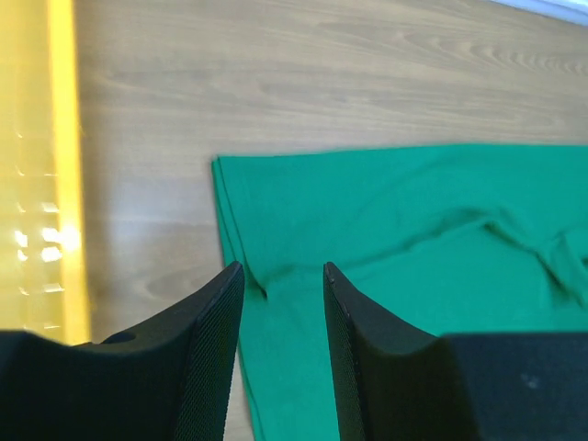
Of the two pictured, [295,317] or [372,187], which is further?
[372,187]

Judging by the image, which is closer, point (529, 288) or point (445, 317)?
point (445, 317)

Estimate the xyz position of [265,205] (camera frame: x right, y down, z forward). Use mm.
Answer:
(-27, -18, 315)

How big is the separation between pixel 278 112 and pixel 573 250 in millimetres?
412

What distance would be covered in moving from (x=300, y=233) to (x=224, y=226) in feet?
0.224

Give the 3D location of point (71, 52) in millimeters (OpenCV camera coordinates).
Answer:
(-136, -104, 214)

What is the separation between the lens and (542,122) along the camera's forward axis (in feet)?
1.487

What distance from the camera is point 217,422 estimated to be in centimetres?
10.2

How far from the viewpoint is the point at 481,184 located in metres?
0.407

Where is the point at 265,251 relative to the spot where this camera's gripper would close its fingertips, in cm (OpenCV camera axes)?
(-2.1, 0.6, 16.3)

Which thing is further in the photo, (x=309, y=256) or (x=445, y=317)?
(x=445, y=317)

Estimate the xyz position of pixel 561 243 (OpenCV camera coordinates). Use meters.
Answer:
(0.332, 0.023, 0.445)

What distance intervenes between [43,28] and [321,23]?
23.1 cm

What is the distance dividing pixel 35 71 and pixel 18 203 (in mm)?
96

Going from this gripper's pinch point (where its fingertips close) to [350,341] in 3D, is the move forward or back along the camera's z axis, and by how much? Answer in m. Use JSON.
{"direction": "back", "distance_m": 0.072}

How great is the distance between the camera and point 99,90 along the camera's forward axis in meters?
0.275

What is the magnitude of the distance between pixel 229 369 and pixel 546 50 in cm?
55.9

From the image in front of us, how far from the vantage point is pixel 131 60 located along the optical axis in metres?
0.284

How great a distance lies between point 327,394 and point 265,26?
34.1 centimetres

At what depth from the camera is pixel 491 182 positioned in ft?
1.354

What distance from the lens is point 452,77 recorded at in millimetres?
403

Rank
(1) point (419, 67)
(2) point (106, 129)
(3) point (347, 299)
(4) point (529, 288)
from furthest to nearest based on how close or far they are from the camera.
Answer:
1. (4) point (529, 288)
2. (1) point (419, 67)
3. (2) point (106, 129)
4. (3) point (347, 299)

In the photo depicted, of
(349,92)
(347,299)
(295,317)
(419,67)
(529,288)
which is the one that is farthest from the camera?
(529,288)

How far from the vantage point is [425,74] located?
0.389 meters

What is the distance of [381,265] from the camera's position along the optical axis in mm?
352

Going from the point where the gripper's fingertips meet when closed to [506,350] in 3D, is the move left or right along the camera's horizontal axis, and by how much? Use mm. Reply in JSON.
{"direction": "right", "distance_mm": 25}

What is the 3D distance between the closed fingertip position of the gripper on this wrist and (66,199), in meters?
0.146
